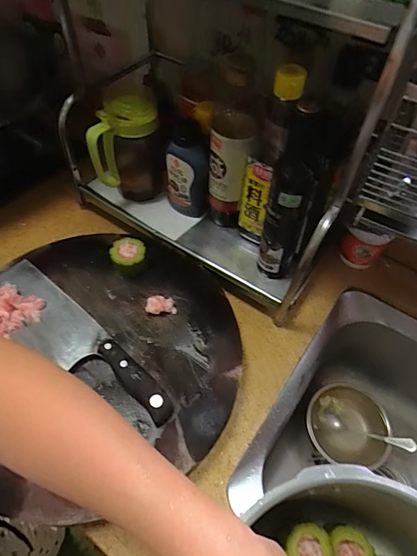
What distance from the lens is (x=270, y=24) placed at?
17.61 inches

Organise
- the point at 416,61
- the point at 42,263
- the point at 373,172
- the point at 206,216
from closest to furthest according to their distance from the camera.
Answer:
the point at 416,61, the point at 373,172, the point at 42,263, the point at 206,216

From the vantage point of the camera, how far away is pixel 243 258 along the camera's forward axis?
1.837ft

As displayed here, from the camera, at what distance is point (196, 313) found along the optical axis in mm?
487

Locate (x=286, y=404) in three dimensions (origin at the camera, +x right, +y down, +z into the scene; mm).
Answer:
(103, 166, 489)

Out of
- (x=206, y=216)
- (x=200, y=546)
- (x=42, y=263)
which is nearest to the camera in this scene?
(x=200, y=546)

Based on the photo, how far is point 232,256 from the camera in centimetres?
56.4

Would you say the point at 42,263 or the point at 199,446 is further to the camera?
the point at 42,263

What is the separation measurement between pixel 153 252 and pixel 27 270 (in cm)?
17.4

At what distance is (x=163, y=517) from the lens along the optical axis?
207 mm

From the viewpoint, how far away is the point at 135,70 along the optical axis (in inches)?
23.29

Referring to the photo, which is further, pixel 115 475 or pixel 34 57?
pixel 34 57

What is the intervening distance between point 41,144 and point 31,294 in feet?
1.440

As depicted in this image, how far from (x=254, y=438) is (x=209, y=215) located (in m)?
0.334

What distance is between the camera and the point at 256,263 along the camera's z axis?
1.798ft

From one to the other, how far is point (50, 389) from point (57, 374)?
0.046 feet

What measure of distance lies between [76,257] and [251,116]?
0.312m

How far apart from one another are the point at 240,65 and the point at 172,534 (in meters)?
0.421

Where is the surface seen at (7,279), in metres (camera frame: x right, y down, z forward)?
(-0.269, 0.002, 0.497)

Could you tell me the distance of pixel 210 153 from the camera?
50.4 centimetres

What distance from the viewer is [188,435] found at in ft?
1.298

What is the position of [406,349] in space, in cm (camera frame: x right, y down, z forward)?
(36.9, 13.3, 69.2)
